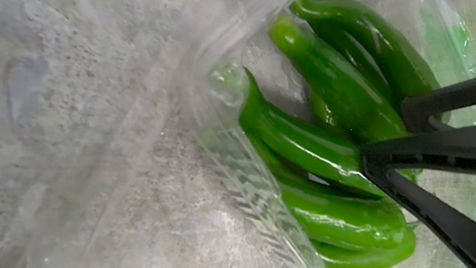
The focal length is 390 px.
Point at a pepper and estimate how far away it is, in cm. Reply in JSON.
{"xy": [368, 115], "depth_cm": 18.3}
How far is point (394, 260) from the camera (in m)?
0.196
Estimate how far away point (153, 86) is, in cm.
15.1
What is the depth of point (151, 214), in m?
0.147
